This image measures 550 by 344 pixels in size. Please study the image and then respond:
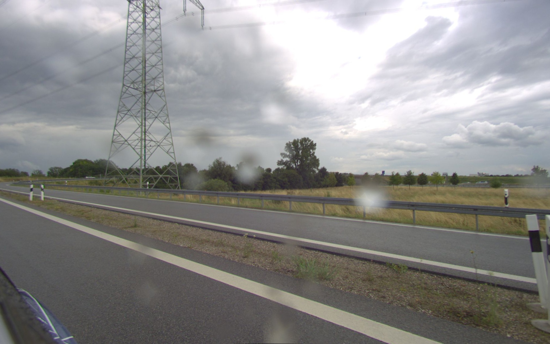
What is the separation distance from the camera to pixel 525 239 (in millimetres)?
7920

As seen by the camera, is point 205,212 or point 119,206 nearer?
point 205,212

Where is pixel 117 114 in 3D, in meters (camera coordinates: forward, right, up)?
(55.40, -29.76, 10.71)

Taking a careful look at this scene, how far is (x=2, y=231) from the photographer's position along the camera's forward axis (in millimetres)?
7988

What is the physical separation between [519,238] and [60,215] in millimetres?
15952

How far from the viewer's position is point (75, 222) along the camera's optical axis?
31.6 ft

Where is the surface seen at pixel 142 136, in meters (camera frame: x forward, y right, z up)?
(51.91, -23.34, 6.03)

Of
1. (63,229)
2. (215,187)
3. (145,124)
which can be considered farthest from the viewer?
(215,187)

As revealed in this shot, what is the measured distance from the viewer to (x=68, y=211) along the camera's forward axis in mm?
13910

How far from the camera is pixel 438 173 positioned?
2960 inches

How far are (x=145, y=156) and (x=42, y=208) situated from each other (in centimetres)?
5003

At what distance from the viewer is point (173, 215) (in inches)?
461

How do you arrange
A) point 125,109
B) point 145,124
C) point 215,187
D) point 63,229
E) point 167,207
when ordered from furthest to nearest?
point 215,187 → point 145,124 → point 125,109 → point 167,207 → point 63,229

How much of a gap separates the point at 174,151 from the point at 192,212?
49.3 m

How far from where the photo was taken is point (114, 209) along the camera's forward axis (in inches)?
555

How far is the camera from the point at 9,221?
1012 cm

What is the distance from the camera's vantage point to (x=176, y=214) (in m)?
12.2

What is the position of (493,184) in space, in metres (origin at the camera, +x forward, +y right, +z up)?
(74.16, 57.90, -3.29)

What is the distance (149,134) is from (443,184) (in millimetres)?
72509

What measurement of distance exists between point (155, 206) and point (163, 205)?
2.29ft

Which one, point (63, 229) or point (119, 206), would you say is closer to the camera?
point (63, 229)

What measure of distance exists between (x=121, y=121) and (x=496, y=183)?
9026 centimetres

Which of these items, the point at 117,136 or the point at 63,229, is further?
the point at 117,136
